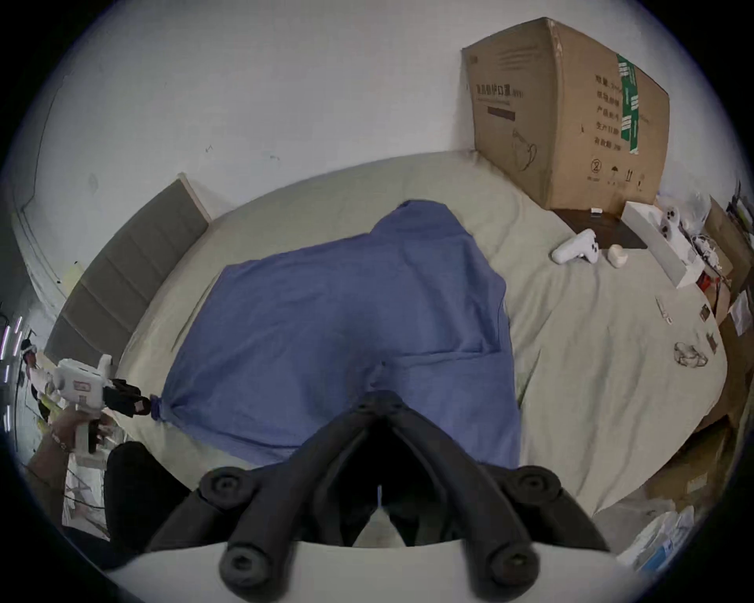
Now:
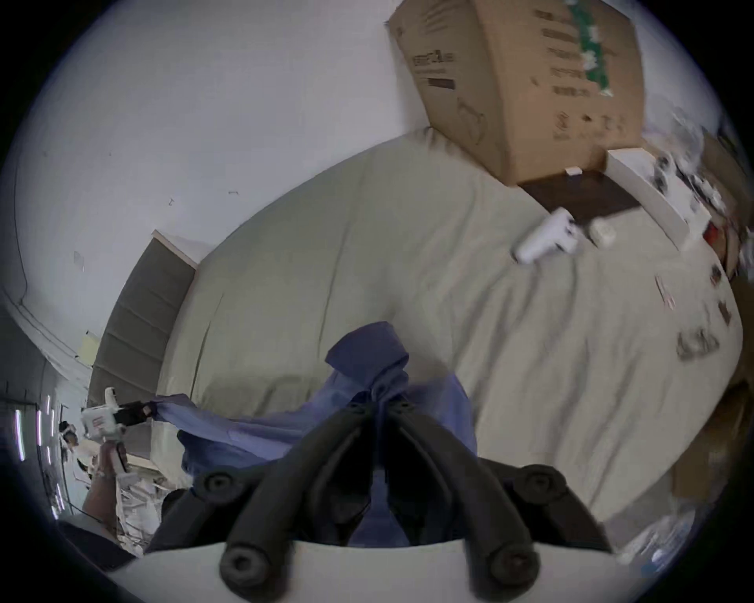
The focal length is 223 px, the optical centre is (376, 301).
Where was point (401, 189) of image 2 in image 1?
[449, 190]
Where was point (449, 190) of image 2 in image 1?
[494, 200]
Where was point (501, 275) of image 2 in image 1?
[541, 267]
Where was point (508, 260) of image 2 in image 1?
[546, 258]
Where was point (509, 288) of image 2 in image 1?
[548, 278]
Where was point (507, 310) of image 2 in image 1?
[548, 293]
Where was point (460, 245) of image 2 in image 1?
[506, 240]
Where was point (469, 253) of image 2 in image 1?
[514, 247]
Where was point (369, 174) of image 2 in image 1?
[417, 173]
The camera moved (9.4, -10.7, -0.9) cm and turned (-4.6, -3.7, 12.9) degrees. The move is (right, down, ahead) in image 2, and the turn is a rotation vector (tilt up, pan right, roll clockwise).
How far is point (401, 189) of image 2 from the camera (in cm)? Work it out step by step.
Same point in image 1: (449, 190)
Lens distortion: too large to triangulate
Estimated depth ~ 51.1 cm
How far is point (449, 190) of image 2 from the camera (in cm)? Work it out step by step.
Same point in image 1: (494, 200)
Lens distortion: too large to triangulate
Estimated depth ~ 44.0 cm
